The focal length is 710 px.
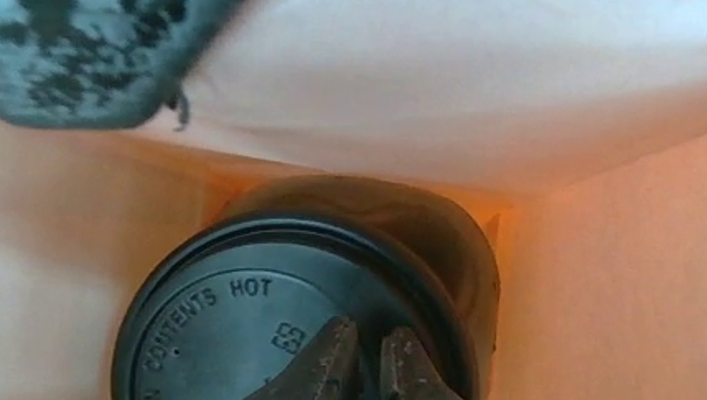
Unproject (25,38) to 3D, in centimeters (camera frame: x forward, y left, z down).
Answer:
(4.5, 2.0, -1.0)

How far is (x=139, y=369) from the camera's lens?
0.15 metres

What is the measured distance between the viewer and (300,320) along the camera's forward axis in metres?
0.15

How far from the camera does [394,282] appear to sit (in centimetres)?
14.9

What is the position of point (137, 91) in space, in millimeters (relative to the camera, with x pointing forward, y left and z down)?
(49, 14, -7)

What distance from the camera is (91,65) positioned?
0.05 m

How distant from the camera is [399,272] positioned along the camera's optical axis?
5.85 inches

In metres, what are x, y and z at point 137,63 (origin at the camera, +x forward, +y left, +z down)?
(0.047, 0.014, -0.009)

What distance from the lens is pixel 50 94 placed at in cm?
5.0

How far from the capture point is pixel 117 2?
0.140ft

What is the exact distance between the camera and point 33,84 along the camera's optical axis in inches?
1.93

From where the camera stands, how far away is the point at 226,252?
0.15 metres
